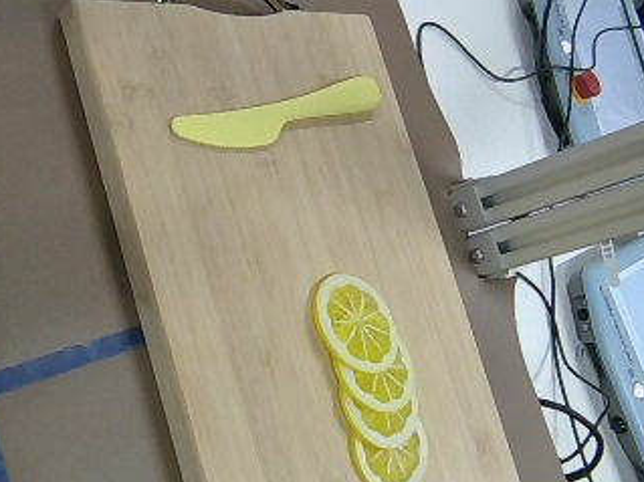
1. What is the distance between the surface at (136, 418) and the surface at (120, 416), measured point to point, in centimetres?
0.9 centimetres
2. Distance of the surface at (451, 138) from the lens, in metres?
0.675 metres
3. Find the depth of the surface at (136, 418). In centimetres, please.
43.4 centimetres
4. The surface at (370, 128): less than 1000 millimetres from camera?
Yep
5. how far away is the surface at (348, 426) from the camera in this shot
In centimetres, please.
50.8 centimetres
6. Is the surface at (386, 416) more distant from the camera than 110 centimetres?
Nope
